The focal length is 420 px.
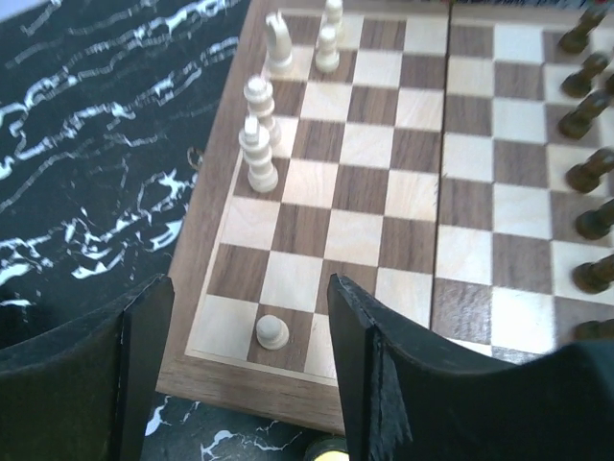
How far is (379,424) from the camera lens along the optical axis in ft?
0.29

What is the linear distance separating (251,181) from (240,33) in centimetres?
13.0

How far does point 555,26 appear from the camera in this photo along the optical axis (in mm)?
291

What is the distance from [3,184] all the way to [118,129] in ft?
0.31

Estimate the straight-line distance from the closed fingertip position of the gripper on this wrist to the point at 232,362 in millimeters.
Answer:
81

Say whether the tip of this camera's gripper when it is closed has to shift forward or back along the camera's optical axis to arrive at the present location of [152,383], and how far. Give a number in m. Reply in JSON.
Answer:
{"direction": "back", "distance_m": 0.026}

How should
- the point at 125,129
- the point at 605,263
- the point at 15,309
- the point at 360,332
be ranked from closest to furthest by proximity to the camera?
the point at 360,332 → the point at 605,263 → the point at 15,309 → the point at 125,129

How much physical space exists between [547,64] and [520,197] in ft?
0.33

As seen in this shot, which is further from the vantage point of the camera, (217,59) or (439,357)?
(217,59)

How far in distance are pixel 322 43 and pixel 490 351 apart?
0.20m

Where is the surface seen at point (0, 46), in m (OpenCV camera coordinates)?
(-0.271, -0.163, 0.342)

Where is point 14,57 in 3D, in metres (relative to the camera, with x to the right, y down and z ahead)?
(-0.253, -0.150, 0.336)

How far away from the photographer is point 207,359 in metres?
0.21

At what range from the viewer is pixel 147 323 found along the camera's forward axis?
4.58 inches

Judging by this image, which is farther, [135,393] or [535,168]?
[535,168]

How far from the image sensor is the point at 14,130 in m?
0.30

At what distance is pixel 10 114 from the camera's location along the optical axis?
0.31 m

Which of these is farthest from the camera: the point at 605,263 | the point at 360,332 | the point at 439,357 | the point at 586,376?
the point at 605,263

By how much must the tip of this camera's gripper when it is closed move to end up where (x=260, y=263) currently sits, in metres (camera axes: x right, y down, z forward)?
(-0.005, -0.001, 0.083)

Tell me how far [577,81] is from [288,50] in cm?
17.5

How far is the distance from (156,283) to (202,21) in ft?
0.95

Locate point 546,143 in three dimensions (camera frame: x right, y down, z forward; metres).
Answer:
(0.139, -0.051, 0.255)

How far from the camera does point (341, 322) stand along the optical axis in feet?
0.43

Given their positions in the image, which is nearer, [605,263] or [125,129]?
[605,263]

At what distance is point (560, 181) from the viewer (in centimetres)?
24.5

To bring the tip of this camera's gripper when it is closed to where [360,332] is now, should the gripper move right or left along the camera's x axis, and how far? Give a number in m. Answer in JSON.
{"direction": "right", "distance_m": 0.034}

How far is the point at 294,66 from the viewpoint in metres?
0.29
